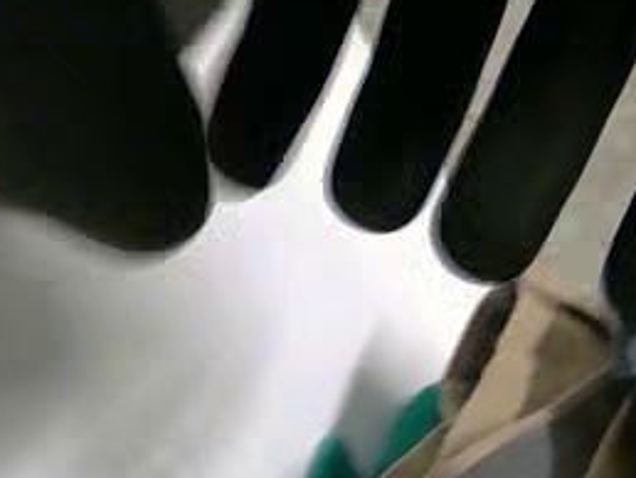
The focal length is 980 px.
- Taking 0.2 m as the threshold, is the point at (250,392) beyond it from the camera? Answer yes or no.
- yes
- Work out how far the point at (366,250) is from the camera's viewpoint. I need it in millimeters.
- around 411 mm
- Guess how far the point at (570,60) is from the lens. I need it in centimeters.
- around 12.6 cm
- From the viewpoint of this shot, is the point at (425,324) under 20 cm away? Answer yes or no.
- no
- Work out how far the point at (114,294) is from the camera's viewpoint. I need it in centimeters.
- around 24.7 cm
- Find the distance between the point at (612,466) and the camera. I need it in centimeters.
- around 16.6 cm
